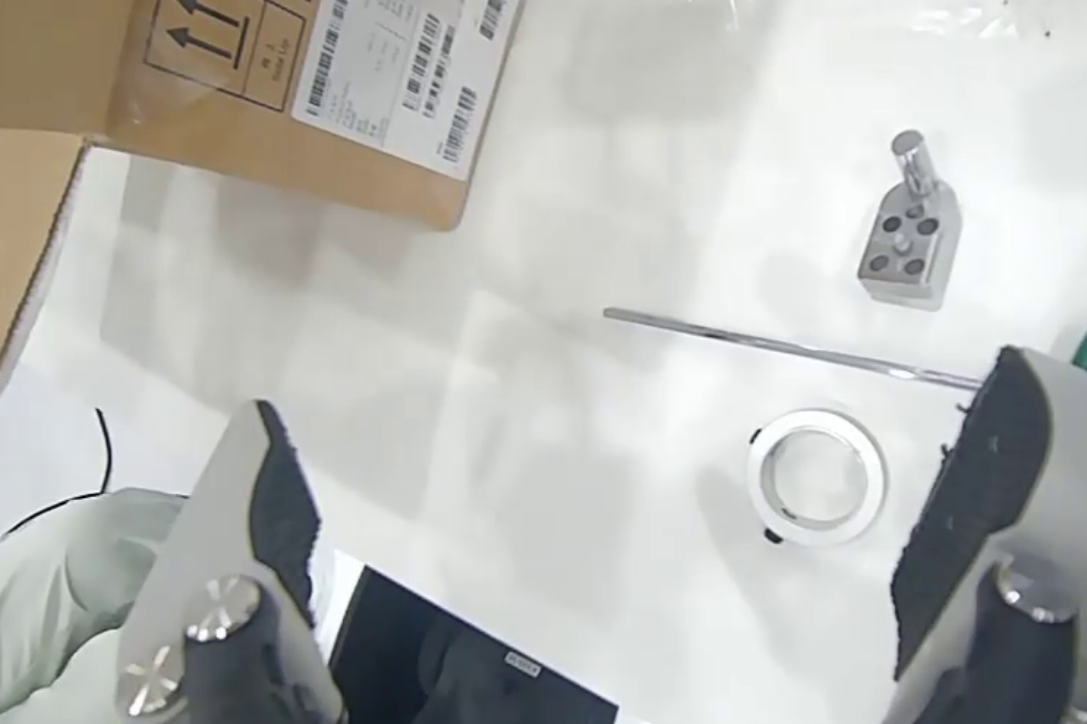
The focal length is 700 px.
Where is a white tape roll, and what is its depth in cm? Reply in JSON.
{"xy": [775, 440], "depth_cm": 26.4}
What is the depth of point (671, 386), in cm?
28.7
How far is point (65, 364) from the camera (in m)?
0.494
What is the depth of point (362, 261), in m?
0.364
